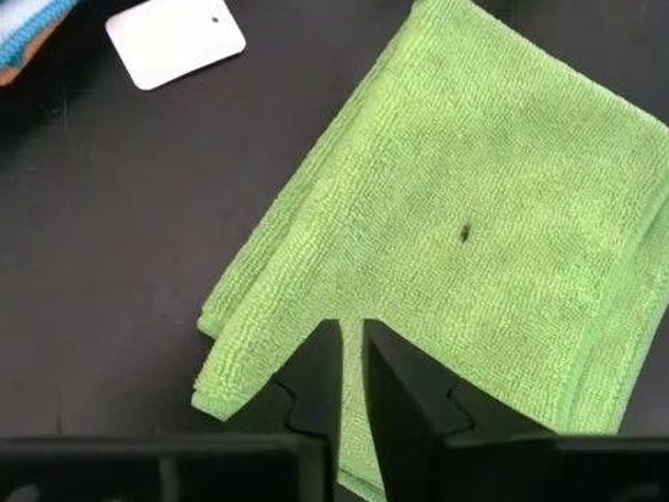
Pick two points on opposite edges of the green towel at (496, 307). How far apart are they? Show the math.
Actual size ≈ 17.4 cm
Edge pixels: (293, 179), (629, 391)
Size in the image = √((629 - 293)² + (391 - 179)²) = 397 px
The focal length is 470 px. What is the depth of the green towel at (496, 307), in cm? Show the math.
Depth = focal length · actual size / size in the image = 470 · 17.4 / 397 = 20.6 cm
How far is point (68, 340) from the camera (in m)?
0.172
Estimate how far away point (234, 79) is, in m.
0.199
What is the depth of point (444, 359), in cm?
18.9
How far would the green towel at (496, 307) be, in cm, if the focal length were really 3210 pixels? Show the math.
Depth = focal length · actual size / size in the image = 3210 · 17.4 / 397 = 140.7 cm
